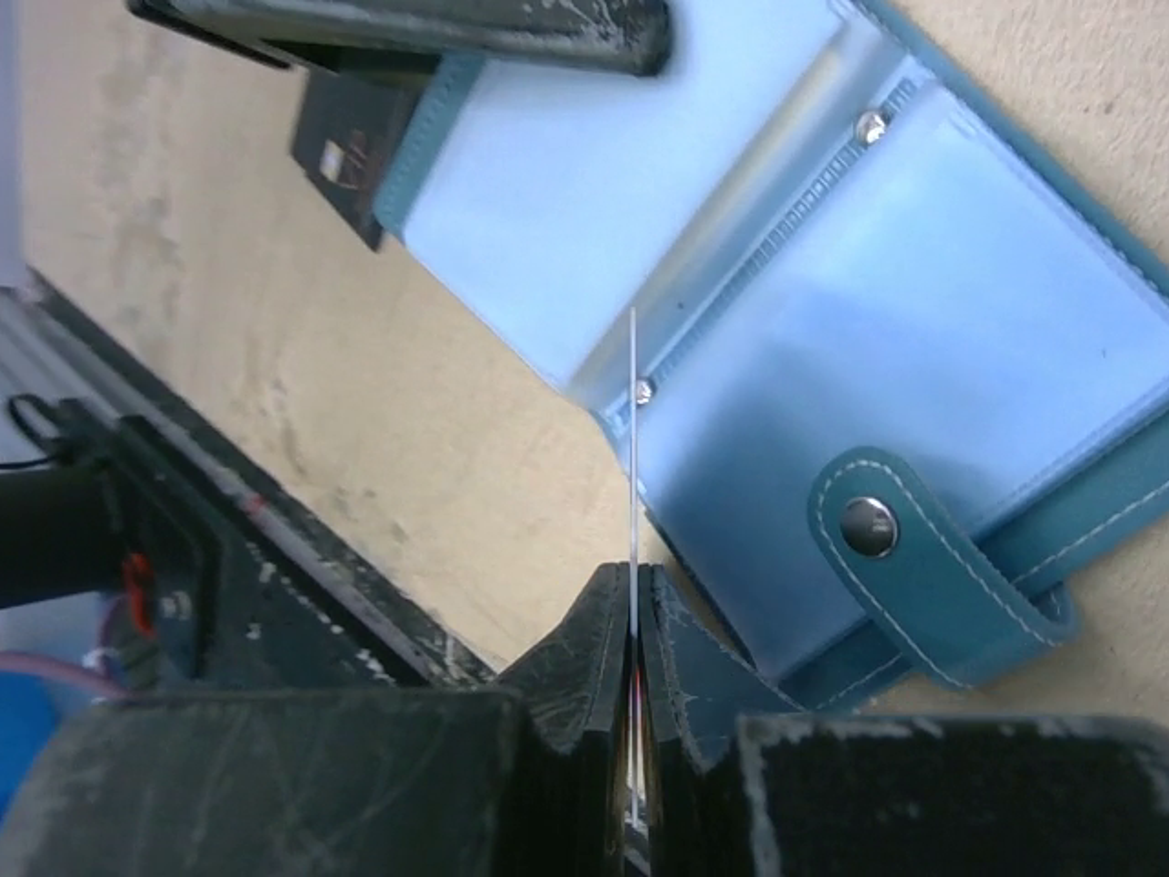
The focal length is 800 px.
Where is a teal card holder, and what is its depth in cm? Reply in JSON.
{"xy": [936, 357], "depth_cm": 12.8}
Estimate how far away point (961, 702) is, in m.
0.144
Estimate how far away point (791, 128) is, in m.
0.137
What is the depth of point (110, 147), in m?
0.386
